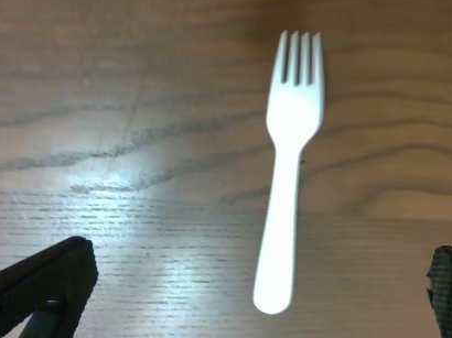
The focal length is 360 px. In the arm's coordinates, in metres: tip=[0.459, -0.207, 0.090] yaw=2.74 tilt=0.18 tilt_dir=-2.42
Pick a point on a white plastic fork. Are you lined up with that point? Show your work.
White plastic fork: at (296, 105)
Going straight down, the gripper lands at: (245, 155)
Gap right in the picture ≈ 0.023 m
Gap up in the picture ≈ 0.029 m
Picture right, in the arm's axes = (cos(yaw), sin(yaw)) = (cos(2.74), sin(2.74)) = (-0.920, 0.391)
Picture up, in the arm's axes = (-sin(yaw), cos(yaw)) = (-0.391, -0.920)
Move = gap right × picture right + gap up × picture up = 0.023 × (-0.920, 0.391) + 0.029 × (-0.391, -0.920) = (-0.032, -0.018) m
New position = tip + move = (0.459, -0.207) + (-0.032, -0.018) = (0.427, -0.225) m
Distance to move = √((-0.032)² + (-0.018)²) = 0.037 m
Lined up (within 0.02 m)? 0.037 ≥ 0.02, so no
